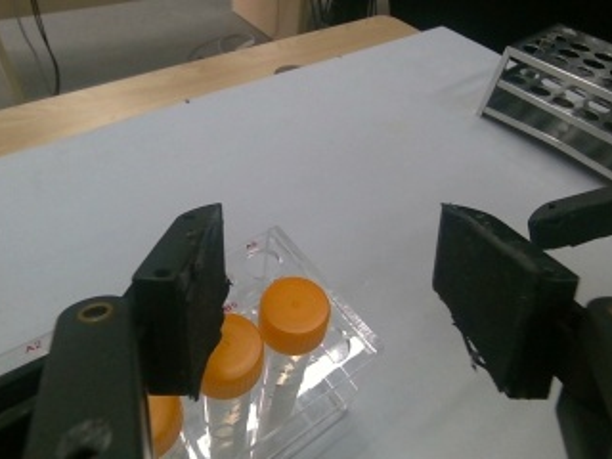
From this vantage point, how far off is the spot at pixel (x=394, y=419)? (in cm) It's roughly 22.2 cm from the lens.
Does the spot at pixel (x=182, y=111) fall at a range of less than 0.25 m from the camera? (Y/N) N
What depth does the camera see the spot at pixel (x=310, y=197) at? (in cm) Maybe 32.7 cm.
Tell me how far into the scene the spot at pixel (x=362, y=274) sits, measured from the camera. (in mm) I'd estimate 284 mm.
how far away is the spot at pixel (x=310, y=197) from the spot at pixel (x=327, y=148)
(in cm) My estimate is 6.7 cm.
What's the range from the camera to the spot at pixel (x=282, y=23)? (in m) Close to 1.991 m.
